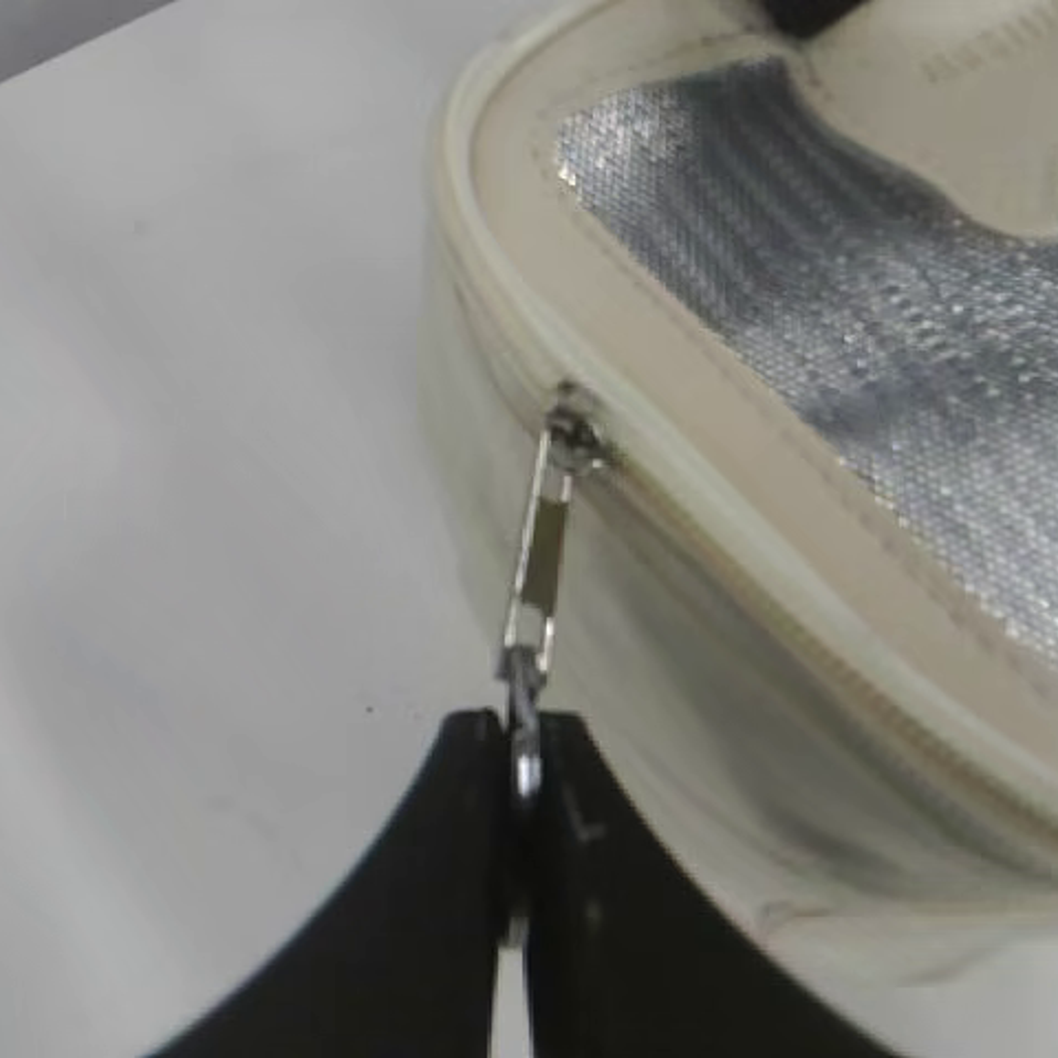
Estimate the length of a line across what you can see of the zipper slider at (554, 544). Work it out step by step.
Physical size ≈ 4.1 cm
Edges: (511, 765), (584, 393)
Size in pixels = √((584 − 511)² + (765 − 393)²) = 379 px
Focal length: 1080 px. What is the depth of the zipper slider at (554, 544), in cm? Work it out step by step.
Distance = focal length × physical size / size in pixels = 1080 × 4.1 / 379 = 11.7 cm
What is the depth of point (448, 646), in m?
0.257
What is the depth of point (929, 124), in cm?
14.5
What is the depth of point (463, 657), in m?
0.255
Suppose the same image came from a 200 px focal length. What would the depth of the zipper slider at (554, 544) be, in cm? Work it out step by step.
Distance = focal length × physical size / size in pixels = 200 × 4.1 / 379 = 2.2 cm
